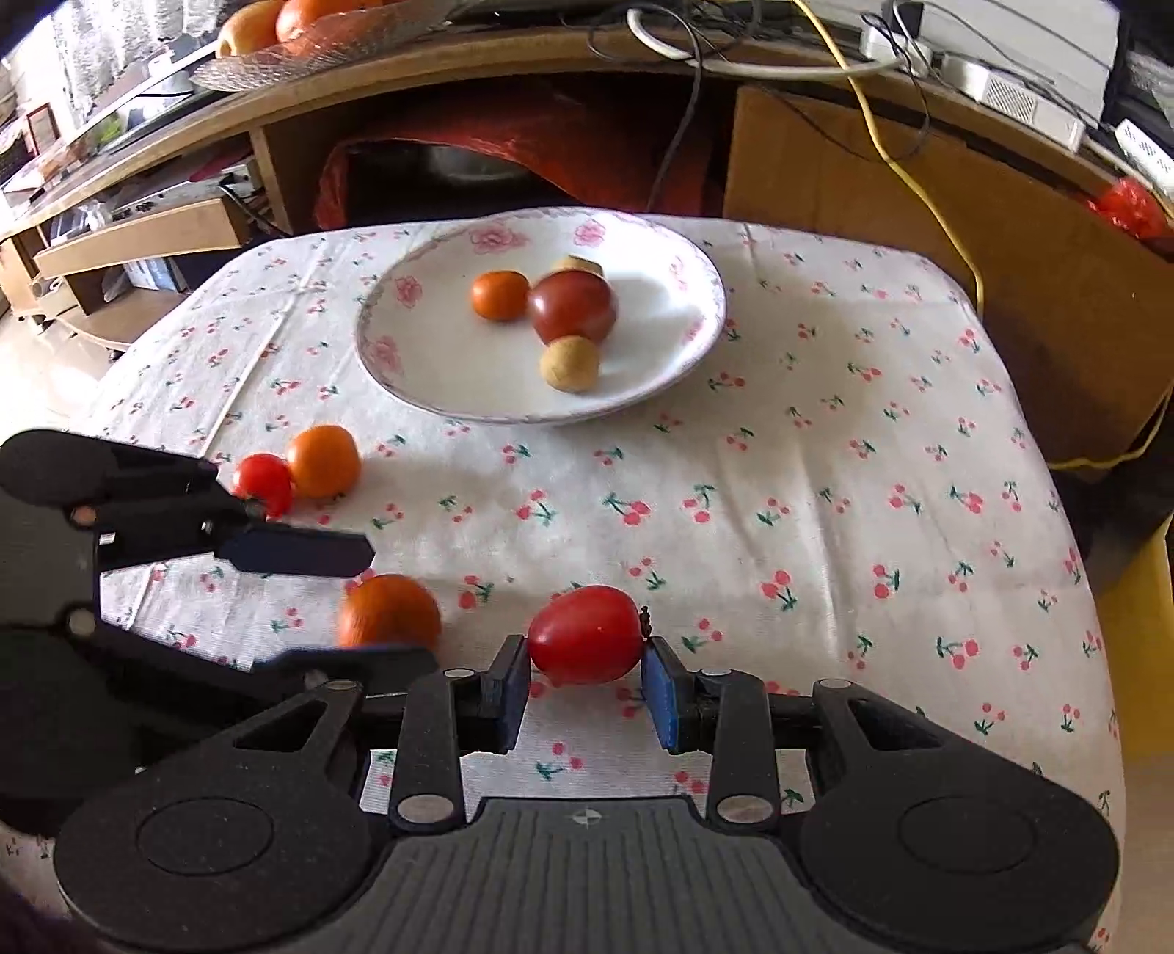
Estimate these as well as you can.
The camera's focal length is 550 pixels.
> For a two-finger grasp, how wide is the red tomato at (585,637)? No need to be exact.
around 0.03 meters
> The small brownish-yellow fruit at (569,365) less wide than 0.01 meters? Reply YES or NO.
NO
